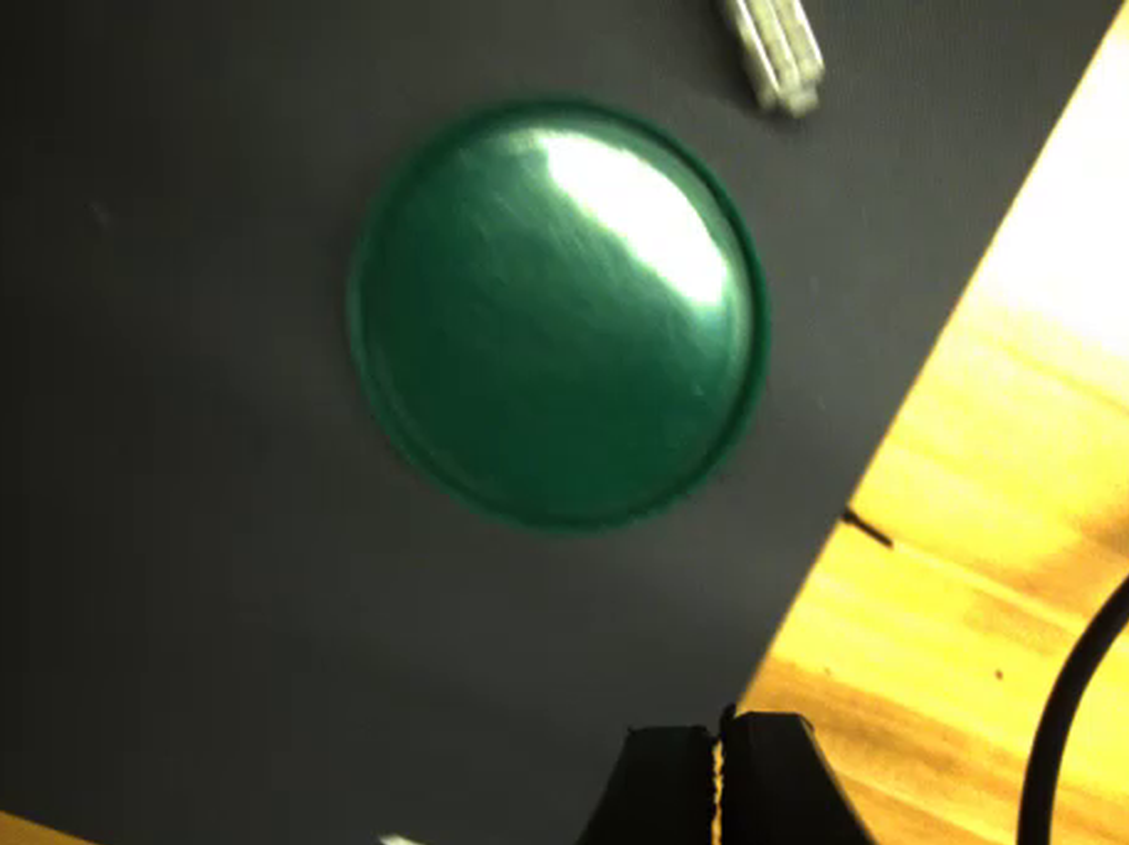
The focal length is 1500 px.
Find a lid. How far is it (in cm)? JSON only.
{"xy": [557, 312], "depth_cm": 28.7}
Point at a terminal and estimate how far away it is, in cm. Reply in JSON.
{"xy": [774, 48], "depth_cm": 26.7}
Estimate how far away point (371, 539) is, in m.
0.301
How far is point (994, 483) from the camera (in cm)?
30.4
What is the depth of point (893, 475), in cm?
30.1
